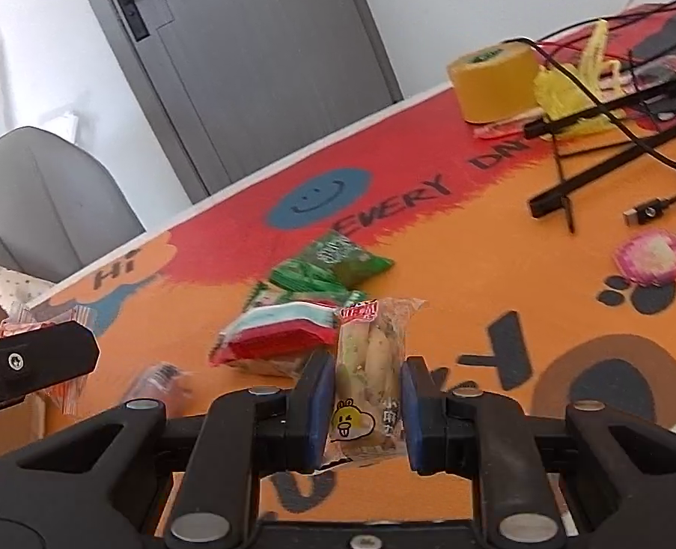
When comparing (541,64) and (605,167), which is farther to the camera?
(541,64)

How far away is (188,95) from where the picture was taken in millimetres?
1767

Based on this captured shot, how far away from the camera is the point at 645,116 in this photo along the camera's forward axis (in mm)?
348

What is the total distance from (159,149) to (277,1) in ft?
2.108

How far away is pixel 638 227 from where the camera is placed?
26.6cm

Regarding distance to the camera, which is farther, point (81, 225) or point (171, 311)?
point (81, 225)

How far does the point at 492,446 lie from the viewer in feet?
0.259

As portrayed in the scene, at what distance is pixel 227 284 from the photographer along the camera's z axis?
1.304 ft

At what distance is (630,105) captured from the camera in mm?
358

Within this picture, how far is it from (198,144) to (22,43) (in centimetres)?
72.5

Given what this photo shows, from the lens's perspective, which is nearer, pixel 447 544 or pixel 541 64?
pixel 447 544

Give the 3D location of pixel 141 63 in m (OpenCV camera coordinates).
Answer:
(-0.659, -0.685, 1.674)

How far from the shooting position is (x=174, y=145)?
1.828m

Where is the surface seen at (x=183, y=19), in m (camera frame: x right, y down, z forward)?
(-0.517, -0.825, 1.653)

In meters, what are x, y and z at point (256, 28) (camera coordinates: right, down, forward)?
(-0.282, -0.820, 1.735)

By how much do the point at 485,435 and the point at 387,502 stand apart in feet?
0.448

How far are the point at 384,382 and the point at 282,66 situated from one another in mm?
1851

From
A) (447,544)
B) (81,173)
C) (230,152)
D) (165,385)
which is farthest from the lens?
(230,152)

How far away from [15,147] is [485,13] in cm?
100.7

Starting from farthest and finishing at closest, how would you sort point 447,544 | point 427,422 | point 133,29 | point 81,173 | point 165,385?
point 133,29
point 81,173
point 165,385
point 427,422
point 447,544

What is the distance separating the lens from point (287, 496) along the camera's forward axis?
22.5 cm

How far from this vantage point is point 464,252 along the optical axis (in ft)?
1.037

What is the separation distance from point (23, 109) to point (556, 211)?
1.837 meters
